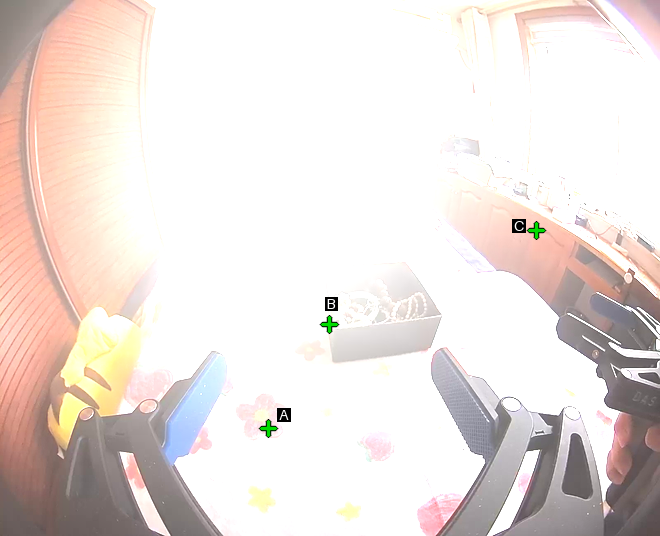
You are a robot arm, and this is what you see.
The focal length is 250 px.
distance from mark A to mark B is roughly 5 inches
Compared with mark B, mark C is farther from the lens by 31 inches.
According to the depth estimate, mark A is 8 inches from the camera.
